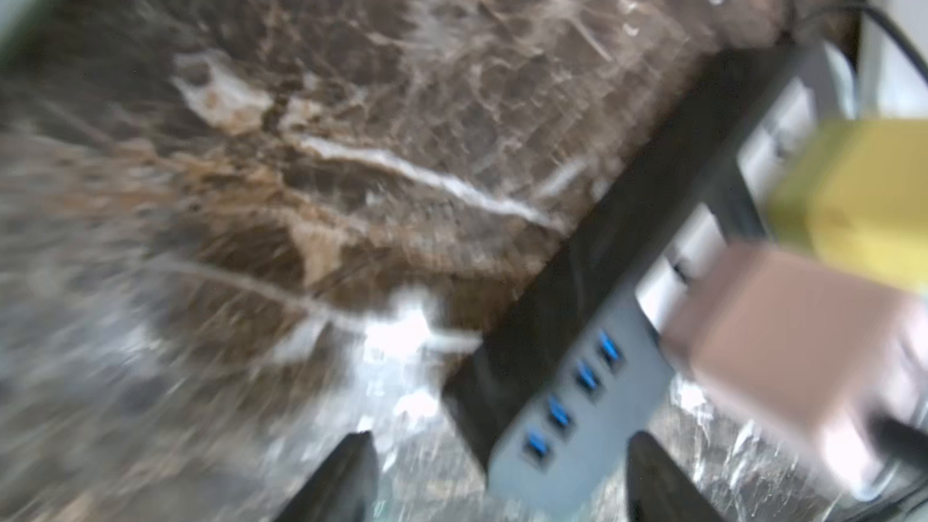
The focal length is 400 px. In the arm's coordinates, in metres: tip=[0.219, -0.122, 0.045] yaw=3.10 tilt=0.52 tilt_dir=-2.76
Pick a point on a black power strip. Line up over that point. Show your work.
Black power strip: at (558, 387)
Going straight down, the gripper lands at: (466, 407)
Error right in the image ≈ 0.022 m
Error up in the image ≈ 0.007 m
Image right, in the arm's axes = (cos(yaw), sin(yaw)) = (cos(3.10), sin(3.10)) = (-0.999, 0.042)
Image up, in the arm's axes = (-sin(yaw), cos(yaw)) = (-0.042, -0.999)
Move = error right × image right + error up × image up = 0.022 × (-0.999, 0.042) + 0.007 × (-0.042, -0.999) = (-0.022, -0.006) m
Target = tip + move = (0.219, -0.122) + (-0.022, -0.006) = (0.197, -0.128) m
Distance to move = √((-0.022)² + (-0.006)²) = 0.023 m
Lined up already (within 0.02 m)? 0.023 ≥ 0.02, so no
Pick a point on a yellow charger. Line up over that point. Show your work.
Yellow charger: at (899, 196)
Going straight down, the gripper lands at: (466, 407)
Error right in the image ≈ 0.096 m
Error up in the image ≈ 0.054 m
Image right, in the arm's axes = (cos(yaw), sin(yaw)) = (cos(3.10), sin(3.10)) = (-0.999, 0.042)
Image up, in the arm's axes = (-sin(yaw), cos(yaw)) = (-0.042, -0.999)
Move = error right × image right + error up × image up = 0.096 × (-0.999, 0.042) + 0.054 × (-0.042, -0.999) = (-0.098, -0.050) m
Target = tip + move = (0.219, -0.122) + (-0.098, -0.050) = (0.121, -0.172) m
Distance to move = √((-0.098)² + (-0.050)²) = 0.110 m
Lined up already (within 0.02 m)? 0.110 ≥ 0.02, so no
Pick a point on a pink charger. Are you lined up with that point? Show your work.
Pink charger: at (804, 345)
Going straight down, the gripper lands at: (466, 407)
Error right in the image ≈ 0.065 m
Error up in the image ≈ 0.024 m
Image right, in the arm's axes = (cos(yaw), sin(yaw)) = (cos(3.10), sin(3.10)) = (-0.999, 0.042)
Image up, in the arm's axes = (-sin(yaw), cos(yaw)) = (-0.042, -0.999)
Move = error right × image right + error up × image up = 0.065 × (-0.999, 0.042) + 0.024 × (-0.042, -0.999) = (-0.066, -0.021) m
Target = tip + move = (0.219, -0.122) + (-0.066, -0.021) = (0.153, -0.143) m
Distance to move = √((-0.066)² + (-0.021)²) = 0.069 m
Lined up (within 0.02 m)? 0.069 ≥ 0.02, so no
